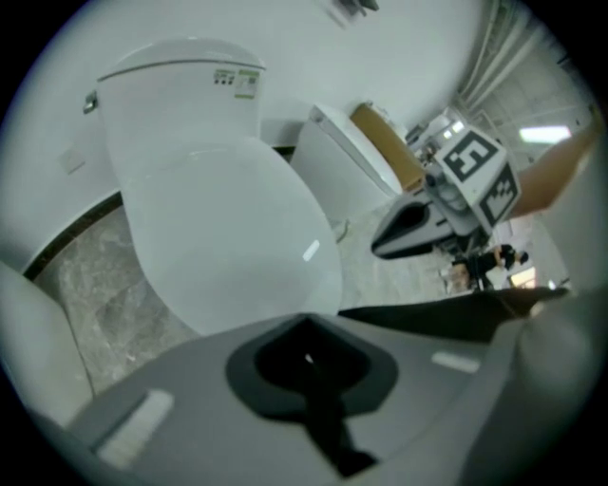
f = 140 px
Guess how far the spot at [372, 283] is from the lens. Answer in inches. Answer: 39.4
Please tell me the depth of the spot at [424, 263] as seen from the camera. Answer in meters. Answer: 1.732
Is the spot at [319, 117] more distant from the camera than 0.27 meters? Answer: yep
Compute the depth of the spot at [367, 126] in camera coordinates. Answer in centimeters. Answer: 99.4
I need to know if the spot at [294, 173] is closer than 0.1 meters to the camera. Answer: nope
